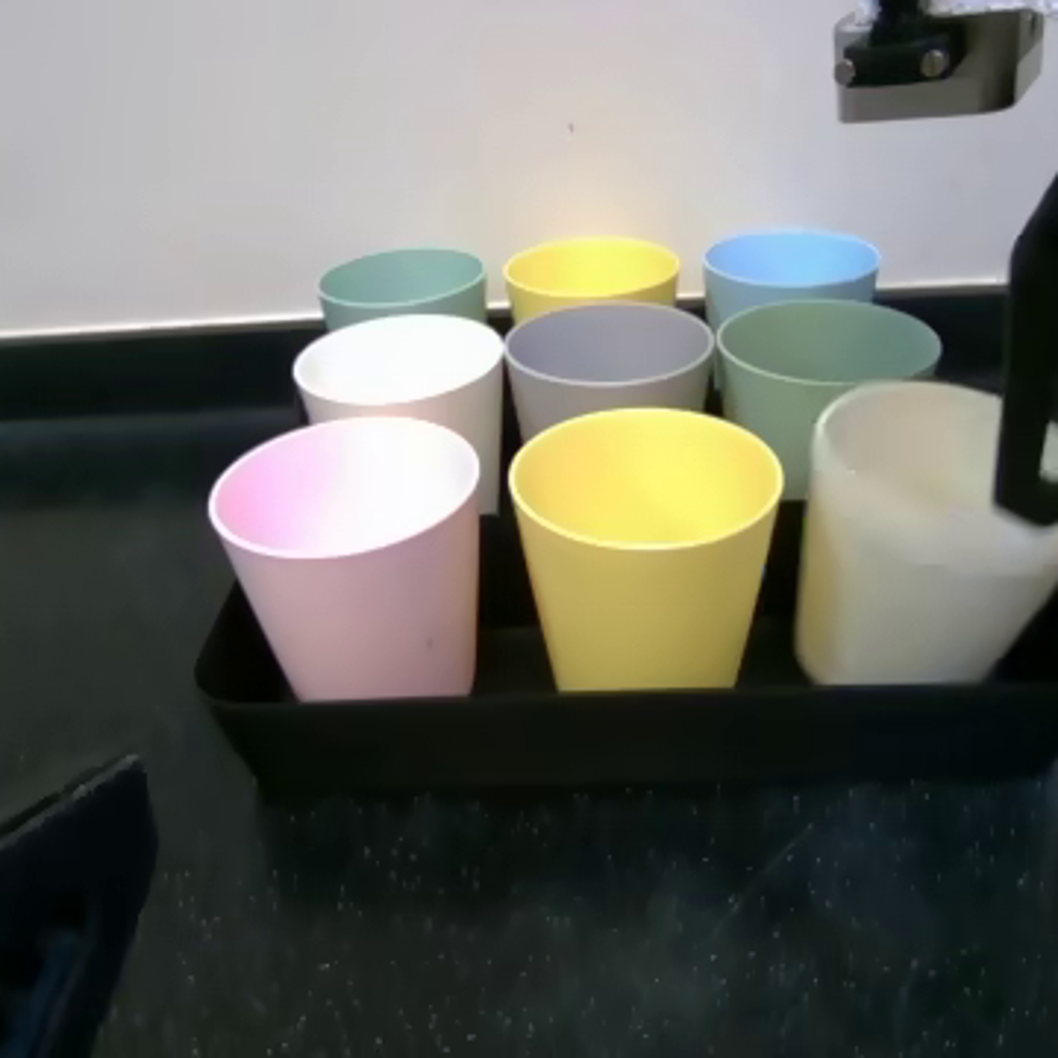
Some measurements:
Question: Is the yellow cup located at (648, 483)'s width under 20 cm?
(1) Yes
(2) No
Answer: (1) Yes

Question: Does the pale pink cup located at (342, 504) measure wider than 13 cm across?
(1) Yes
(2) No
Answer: (2) No

